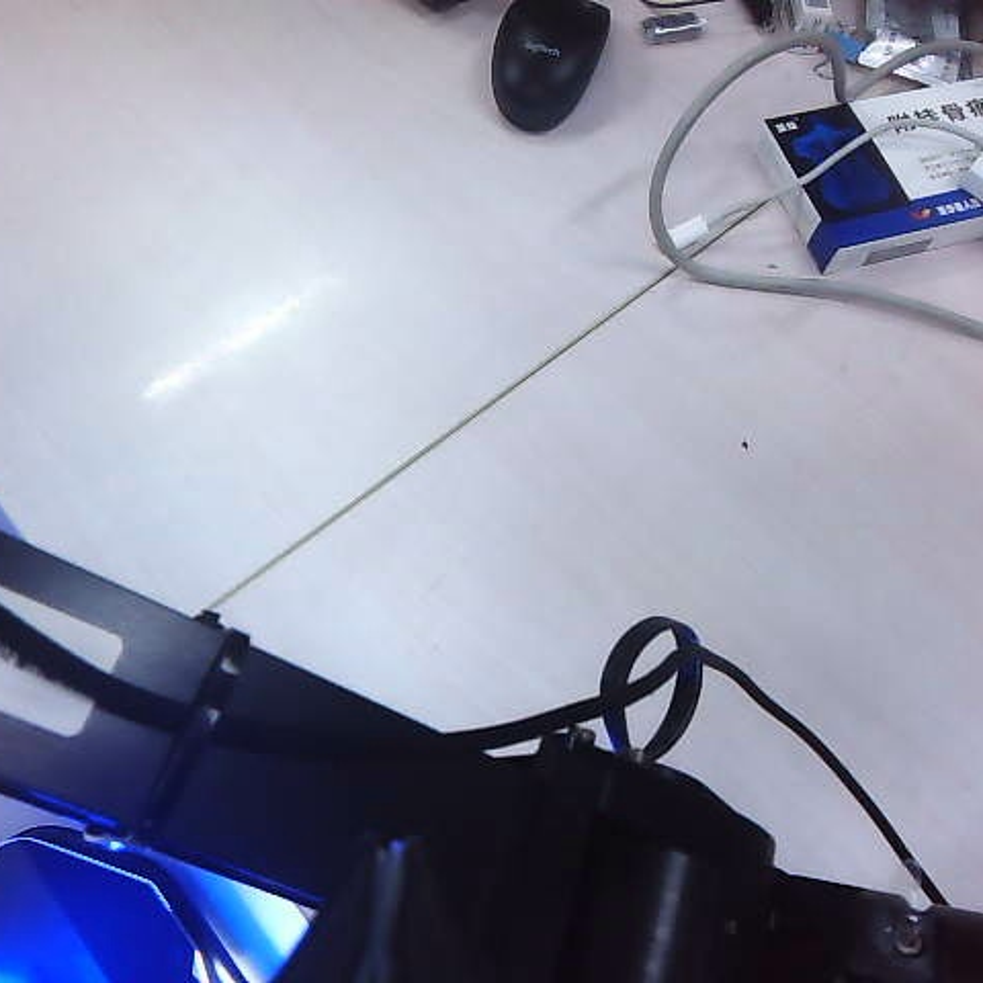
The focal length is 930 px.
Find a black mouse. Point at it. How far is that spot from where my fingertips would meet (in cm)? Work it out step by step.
Where the fingertips would meet: at (387, 851), depth ≈ 9.6 cm
Black mouse: at (551, 39), depth ≈ 53.3 cm
Ahead = object depth - fingertip depth = 53.3 - 9.6 = 43.7 cm
Right of the fingertips ≈ 5.3 cm
Down from the fingertips ≈ -29.3 cm
Straight-line distance = sqrt(ahead^2 + right^2 + down^2) = sqrt(43.7^2 + 5.3^2 + (-29.3)^2) = 52.9 cm
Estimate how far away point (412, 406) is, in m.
0.465
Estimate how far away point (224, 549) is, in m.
0.428
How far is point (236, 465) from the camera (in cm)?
44.6
